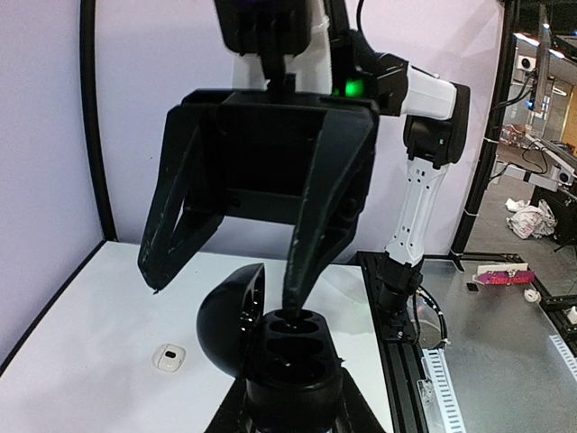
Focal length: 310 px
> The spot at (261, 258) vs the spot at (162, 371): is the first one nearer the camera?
No.
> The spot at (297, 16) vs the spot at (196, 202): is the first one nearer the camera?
Yes.
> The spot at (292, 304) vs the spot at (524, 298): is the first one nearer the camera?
Yes.
